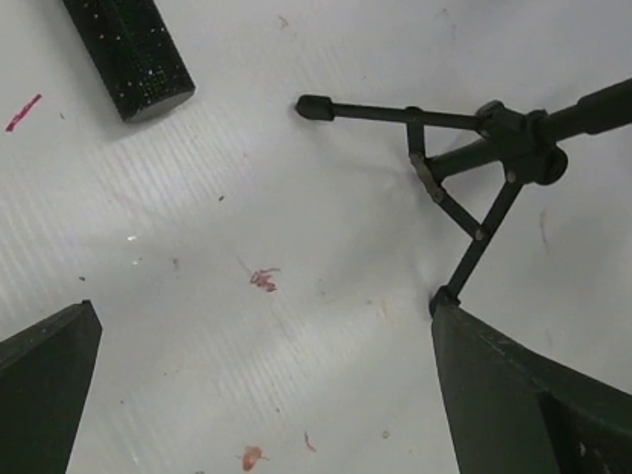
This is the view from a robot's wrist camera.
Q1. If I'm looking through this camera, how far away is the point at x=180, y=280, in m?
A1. 0.298m

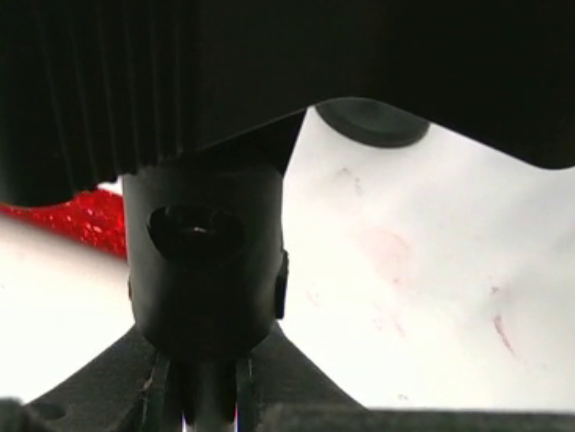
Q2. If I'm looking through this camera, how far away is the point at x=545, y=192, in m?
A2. 0.546m

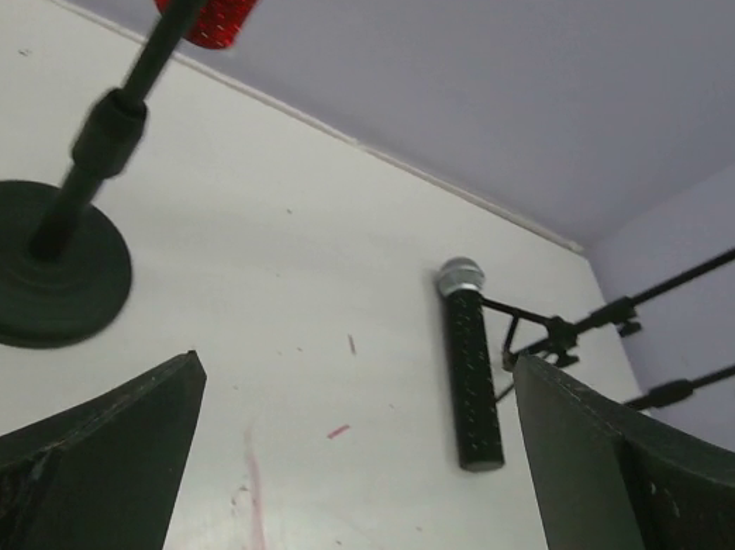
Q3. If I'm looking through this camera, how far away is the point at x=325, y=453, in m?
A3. 0.412m

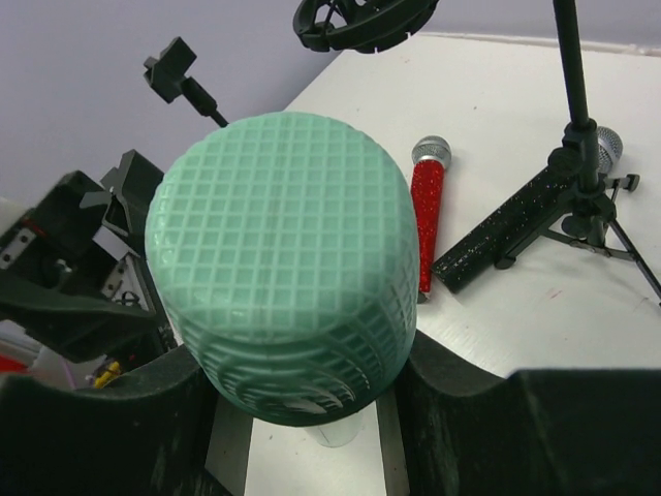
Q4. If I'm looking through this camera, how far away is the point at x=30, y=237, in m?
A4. 0.313m

